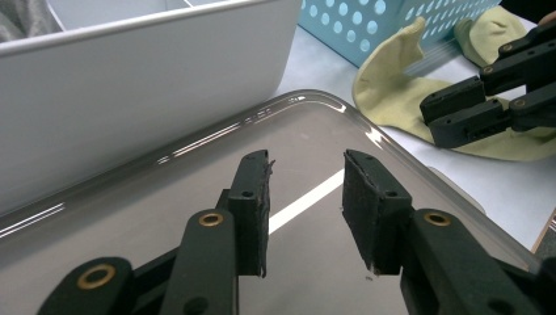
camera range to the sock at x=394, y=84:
8.7 inches
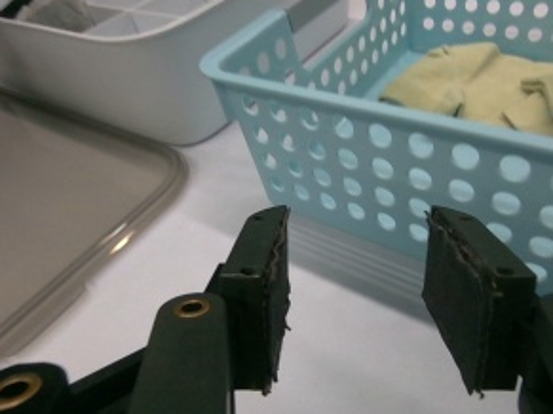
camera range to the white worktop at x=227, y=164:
10.4 inches
